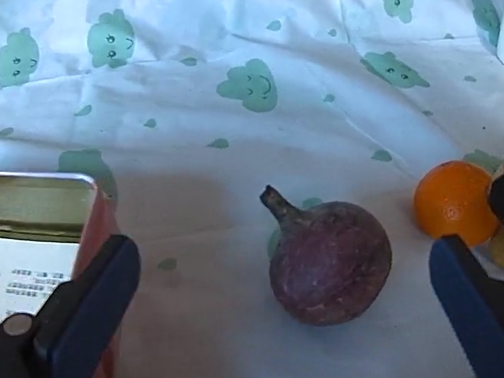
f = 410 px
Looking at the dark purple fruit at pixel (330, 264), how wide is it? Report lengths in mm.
Maybe 44 mm.
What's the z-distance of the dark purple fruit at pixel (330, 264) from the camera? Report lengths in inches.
The dark purple fruit at pixel (330, 264) sits about 5.4 in away.
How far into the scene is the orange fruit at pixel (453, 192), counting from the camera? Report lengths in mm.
183 mm.
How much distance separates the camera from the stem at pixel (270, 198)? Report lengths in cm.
I'd say 15.5 cm.
